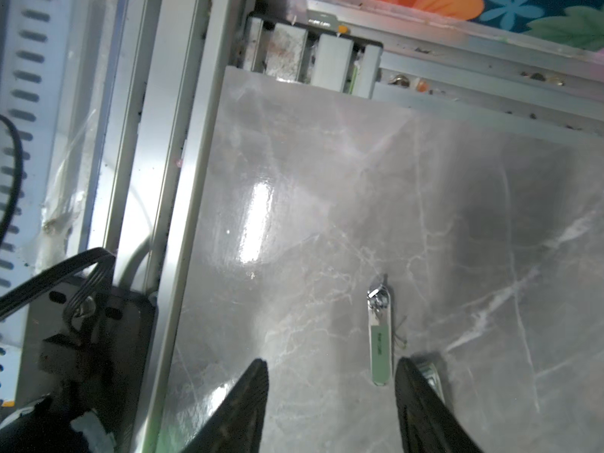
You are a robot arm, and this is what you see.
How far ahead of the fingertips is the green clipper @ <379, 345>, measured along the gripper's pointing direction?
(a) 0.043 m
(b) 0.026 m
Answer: a
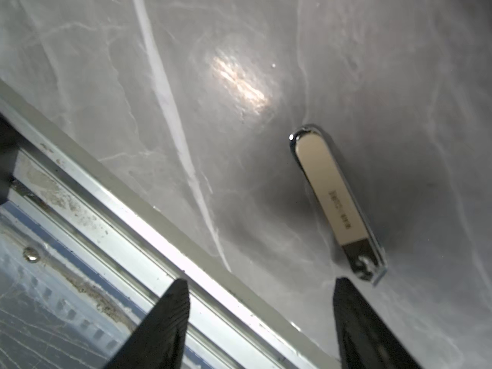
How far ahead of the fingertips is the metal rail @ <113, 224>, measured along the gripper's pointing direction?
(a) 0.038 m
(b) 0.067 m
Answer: a
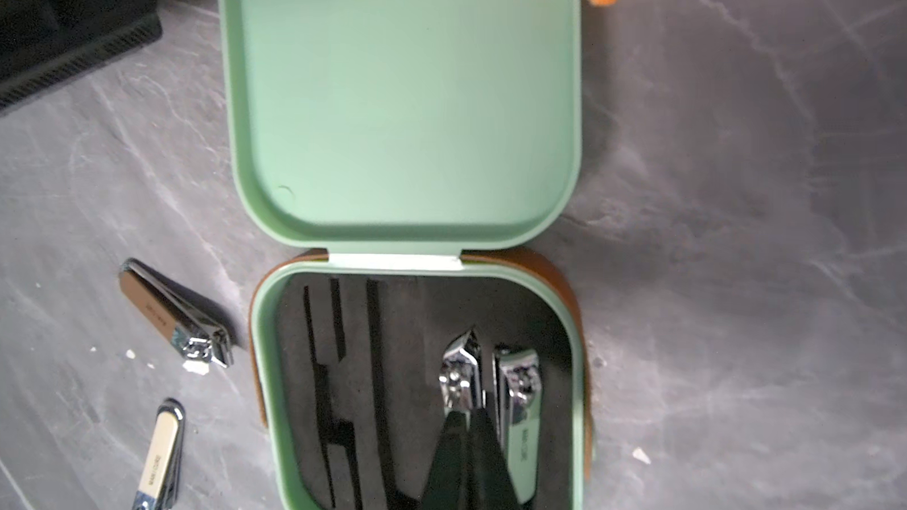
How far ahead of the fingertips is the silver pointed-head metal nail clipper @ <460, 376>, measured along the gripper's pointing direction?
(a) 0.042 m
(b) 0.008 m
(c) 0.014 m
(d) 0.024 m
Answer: d
